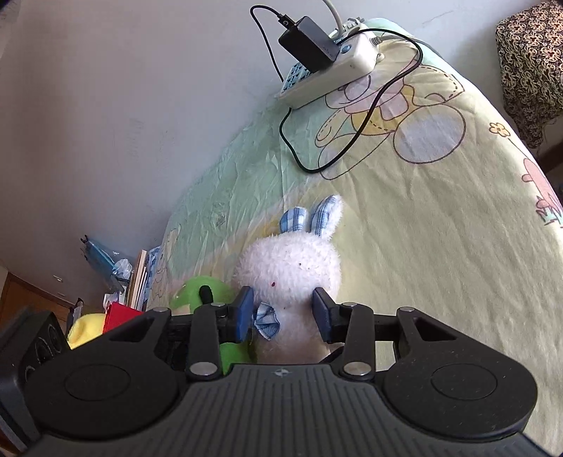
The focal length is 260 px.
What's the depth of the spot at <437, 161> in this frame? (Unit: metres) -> about 0.158 metres
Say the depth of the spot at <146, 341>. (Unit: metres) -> about 0.063 metres
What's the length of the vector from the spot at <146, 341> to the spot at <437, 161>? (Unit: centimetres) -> about 19.3 centimetres
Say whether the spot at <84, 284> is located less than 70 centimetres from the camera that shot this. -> no
